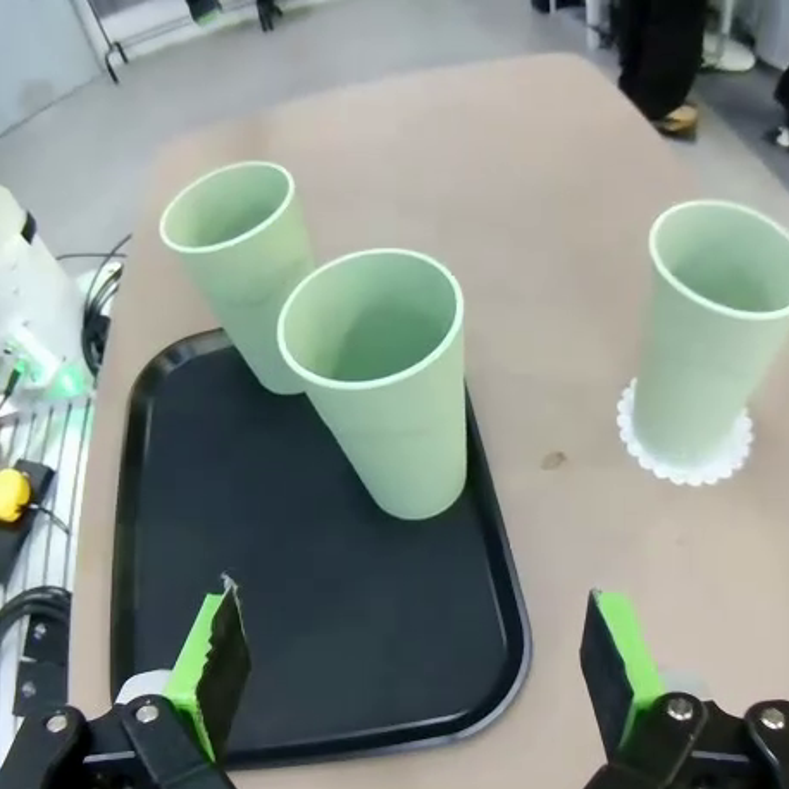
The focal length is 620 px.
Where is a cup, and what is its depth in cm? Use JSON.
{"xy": [371, 326], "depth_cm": 33.4}
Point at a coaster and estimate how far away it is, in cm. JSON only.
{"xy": [731, 457], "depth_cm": 38.0}
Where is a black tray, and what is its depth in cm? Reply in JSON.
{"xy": [386, 624], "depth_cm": 36.0}
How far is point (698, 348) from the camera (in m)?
0.282
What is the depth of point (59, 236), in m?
2.290
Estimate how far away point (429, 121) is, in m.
0.645
